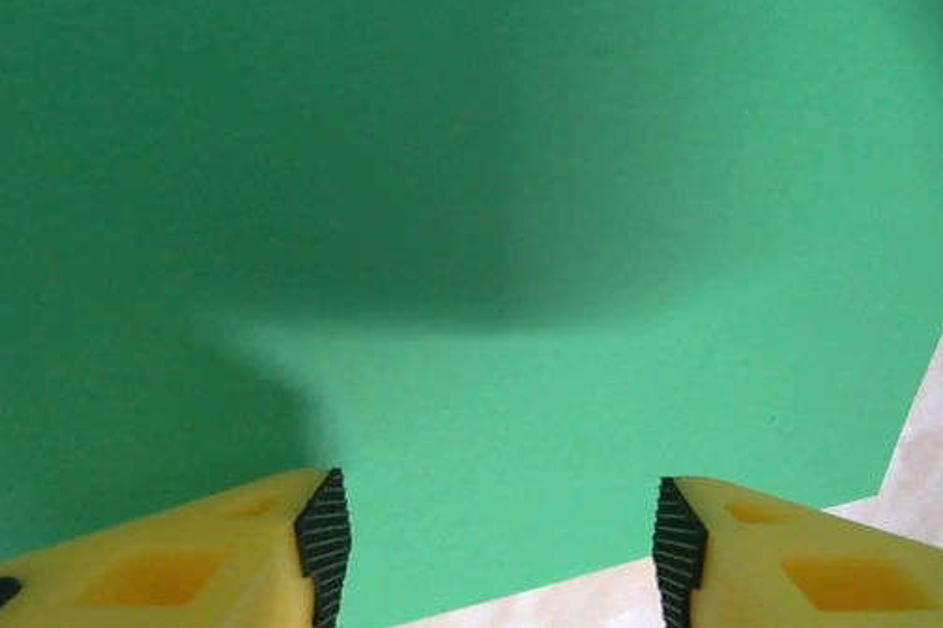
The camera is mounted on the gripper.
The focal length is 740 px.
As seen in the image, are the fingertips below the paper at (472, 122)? yes
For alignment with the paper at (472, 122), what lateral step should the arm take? 0.4 centimetres left
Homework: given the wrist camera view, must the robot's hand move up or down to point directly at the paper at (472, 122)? up
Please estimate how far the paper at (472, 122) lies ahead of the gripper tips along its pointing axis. 1.8 centimetres
